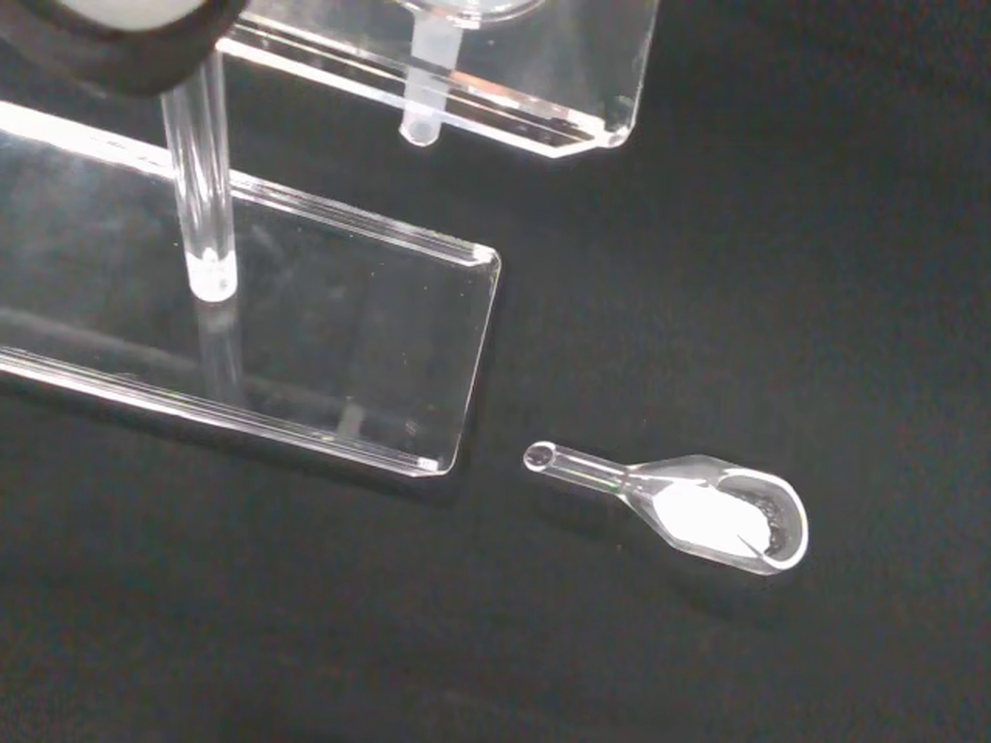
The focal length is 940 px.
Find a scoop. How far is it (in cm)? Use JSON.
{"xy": [688, 506], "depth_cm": 34.5}
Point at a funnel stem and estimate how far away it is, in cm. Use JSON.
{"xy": [421, 96], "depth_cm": 17.7}
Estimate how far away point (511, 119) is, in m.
0.177
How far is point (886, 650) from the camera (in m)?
0.350
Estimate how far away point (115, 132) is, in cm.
36.0
